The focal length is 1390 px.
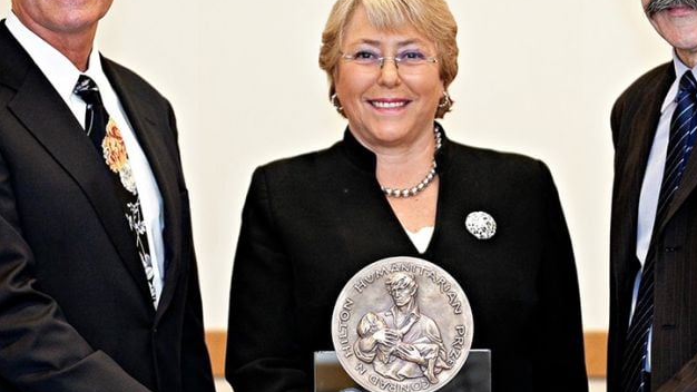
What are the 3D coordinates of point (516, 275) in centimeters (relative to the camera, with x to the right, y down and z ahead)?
(37, 17, 302)

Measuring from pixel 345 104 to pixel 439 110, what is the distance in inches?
9.2

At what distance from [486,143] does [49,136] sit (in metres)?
2.01

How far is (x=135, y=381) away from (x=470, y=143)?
211cm

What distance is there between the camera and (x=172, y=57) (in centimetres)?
455

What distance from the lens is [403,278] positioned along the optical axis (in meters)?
2.48

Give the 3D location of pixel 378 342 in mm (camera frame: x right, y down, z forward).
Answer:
(52, 259, 2450)

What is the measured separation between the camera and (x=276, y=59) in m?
4.53

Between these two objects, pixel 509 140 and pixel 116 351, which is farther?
pixel 509 140

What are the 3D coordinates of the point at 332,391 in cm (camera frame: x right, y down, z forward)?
(-3, 35, 245)

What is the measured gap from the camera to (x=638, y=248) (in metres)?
2.90

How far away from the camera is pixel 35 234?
2.71 metres

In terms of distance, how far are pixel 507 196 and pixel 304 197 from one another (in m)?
0.45

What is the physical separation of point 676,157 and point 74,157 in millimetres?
1212

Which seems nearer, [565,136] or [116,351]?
[116,351]

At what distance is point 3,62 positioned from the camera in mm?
2834

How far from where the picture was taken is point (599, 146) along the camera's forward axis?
4.45 m

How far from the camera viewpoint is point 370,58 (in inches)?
121

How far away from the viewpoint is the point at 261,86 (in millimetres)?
4539

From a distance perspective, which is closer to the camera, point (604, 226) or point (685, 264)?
point (685, 264)

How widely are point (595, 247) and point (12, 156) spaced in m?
2.28
